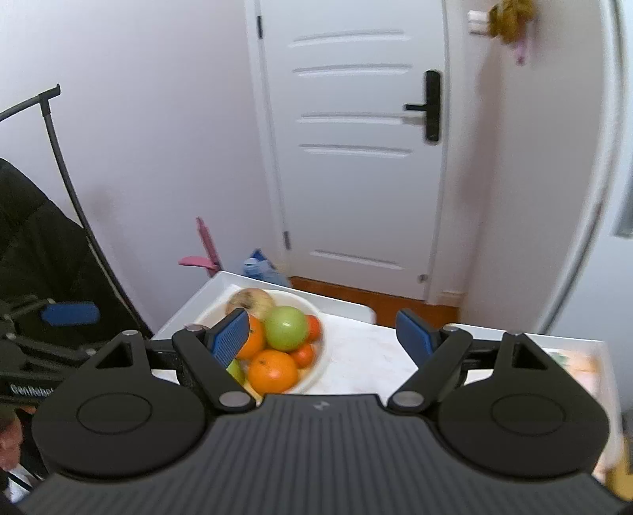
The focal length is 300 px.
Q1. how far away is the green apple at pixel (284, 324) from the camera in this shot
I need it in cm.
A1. Roughly 33.4 centimetres

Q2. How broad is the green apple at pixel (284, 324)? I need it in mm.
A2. Roughly 53 millimetres

